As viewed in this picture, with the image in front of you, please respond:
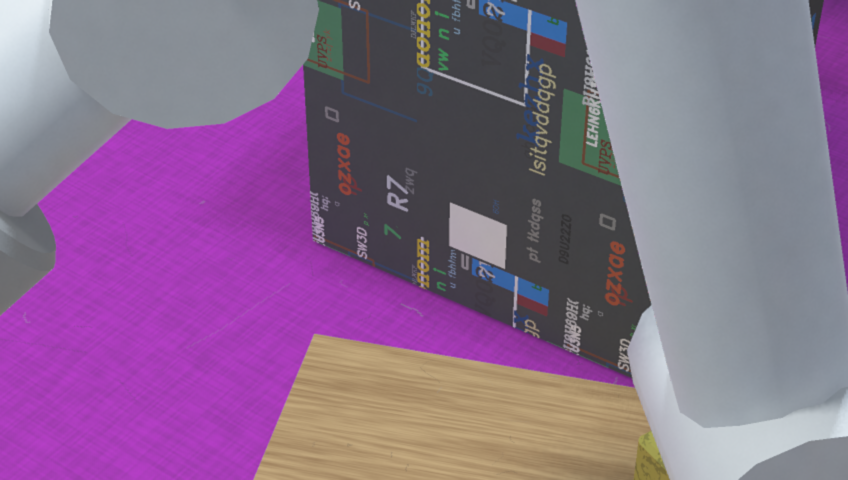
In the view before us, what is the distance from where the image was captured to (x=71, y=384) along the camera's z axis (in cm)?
66.0

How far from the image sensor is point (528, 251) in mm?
652

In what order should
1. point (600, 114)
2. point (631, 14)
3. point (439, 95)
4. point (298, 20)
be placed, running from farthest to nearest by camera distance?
point (439, 95)
point (600, 114)
point (298, 20)
point (631, 14)

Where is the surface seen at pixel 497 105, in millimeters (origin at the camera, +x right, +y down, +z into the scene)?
(27, -50, 617)

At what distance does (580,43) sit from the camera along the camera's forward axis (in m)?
0.578

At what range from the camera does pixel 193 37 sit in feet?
1.194

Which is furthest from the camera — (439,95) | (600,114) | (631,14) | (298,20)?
(439,95)

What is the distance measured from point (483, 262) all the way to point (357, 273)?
0.067m

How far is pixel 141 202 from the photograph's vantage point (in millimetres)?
747

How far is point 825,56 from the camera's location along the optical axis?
2.745ft

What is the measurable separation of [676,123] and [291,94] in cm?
50.3

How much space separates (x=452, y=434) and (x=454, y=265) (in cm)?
7.8

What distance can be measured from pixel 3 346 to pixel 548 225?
0.753 ft

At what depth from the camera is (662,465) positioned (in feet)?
1.900

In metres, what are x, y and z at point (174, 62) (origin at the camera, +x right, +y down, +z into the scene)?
(-0.056, -0.040, 0.367)

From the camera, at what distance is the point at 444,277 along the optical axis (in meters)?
0.689

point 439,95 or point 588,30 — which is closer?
point 588,30

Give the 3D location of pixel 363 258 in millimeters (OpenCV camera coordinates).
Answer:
(-26, 8, 712)

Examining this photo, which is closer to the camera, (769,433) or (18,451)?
(769,433)

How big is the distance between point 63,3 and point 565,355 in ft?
1.184

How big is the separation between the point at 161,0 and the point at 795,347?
0.160m

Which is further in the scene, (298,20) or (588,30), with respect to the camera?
(298,20)

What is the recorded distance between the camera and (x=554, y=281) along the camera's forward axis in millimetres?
653
